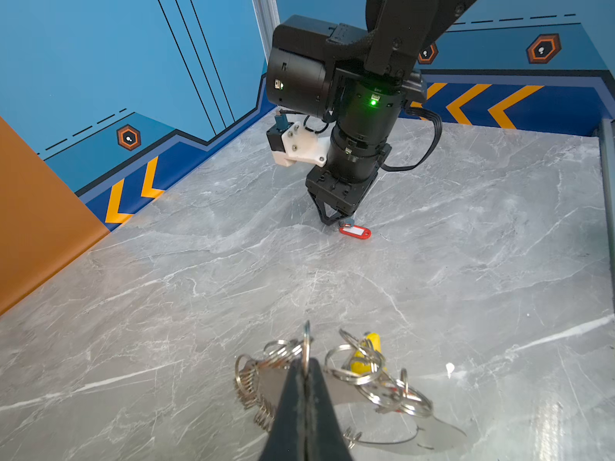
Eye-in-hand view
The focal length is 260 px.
range to point x=82, y=436 ... 27 centimeters
point x=168, y=359 range from camera ... 31 centimeters
more remote of point x=253, y=208 and point x=521, y=378 ... point x=253, y=208
point x=131, y=278 range from camera ... 41 centimeters
d(point x=168, y=359, point x=131, y=278) ... 17 centimeters
point x=230, y=224 to point x=253, y=208 straight line ... 5 centimeters
depth at point x=230, y=224 ... 45 centimeters
